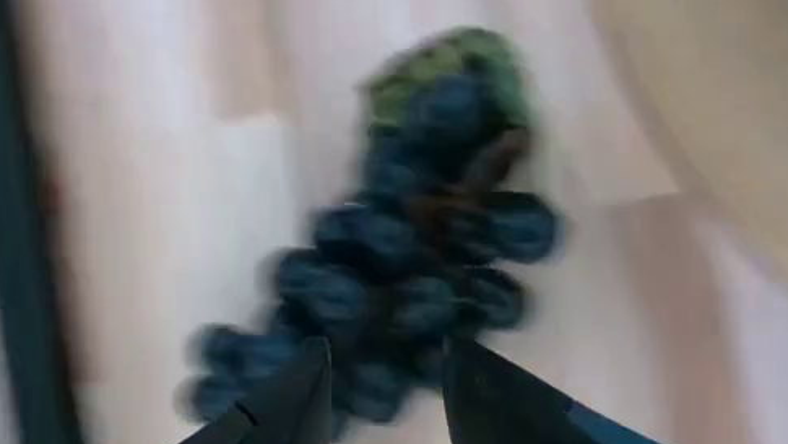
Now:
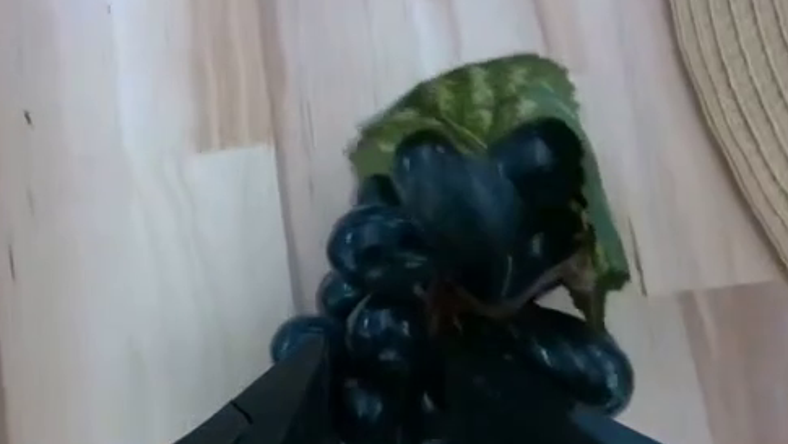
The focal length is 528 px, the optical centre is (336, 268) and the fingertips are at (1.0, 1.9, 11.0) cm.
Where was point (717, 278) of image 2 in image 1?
[639, 192]
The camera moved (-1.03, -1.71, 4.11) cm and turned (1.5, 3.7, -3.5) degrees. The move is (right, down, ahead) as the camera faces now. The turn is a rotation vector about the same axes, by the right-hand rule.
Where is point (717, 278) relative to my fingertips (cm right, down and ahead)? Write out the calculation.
Same point in image 1: (639, 192)
Lens distortion: small
Corrected for the turn = (639, 192) rotated by (-1.5, -3.7, 3.5) degrees = (598, 225)
Disparity in x = 598 - 717 = -119 px
Pixels from centre = 598 - 336 = 262 px
Depth = (focal length * move right - pixels from centre * move ahead) / disparity = (528 * (-1.03) - 262 * 4.11) / (-119) = (-543.84 - 1076.82) / (-119) = -1620.66 / (-119) = 13.6 cm
Right of the camera = (x - centre x) * depth / focal length = (717 - 336) * 13.6 / 528 = 9.8 cm
Down from the camera = (y - centre y) * depth / focal length = (278 - 268) * 13.6 / 528 = 0.3 cm
From the fingertips = (right, down, depth) - fingertips = (9.8, 0.3, 13.6) - (1.0, 1.9, 11.0) = (8.8, -1.6, 2.6) cm
If I closed now, would that point be between the fingertips? no
